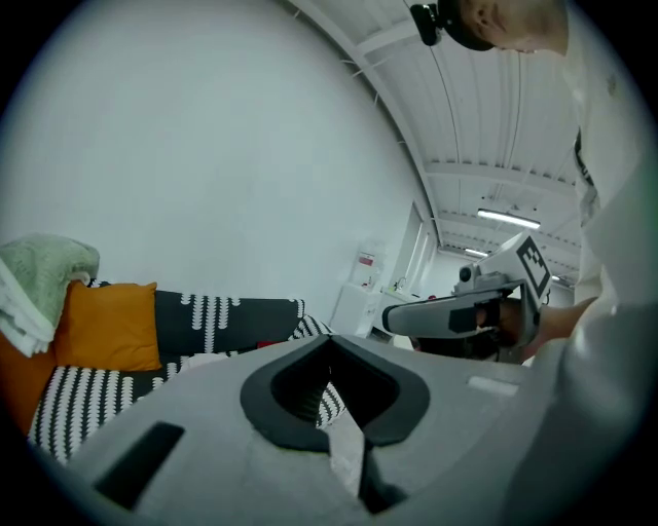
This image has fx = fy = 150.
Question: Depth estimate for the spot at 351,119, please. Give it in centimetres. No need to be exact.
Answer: 107 cm from the camera.

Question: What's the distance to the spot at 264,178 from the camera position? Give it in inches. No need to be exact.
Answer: 31 in.

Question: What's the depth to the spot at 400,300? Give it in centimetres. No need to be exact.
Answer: It's about 197 cm away.

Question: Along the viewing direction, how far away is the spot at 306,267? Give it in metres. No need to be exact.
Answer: Maybe 1.15 m.

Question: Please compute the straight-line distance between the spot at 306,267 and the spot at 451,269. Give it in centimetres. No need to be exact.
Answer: Around 586 cm.

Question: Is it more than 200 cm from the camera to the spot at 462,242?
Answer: Yes

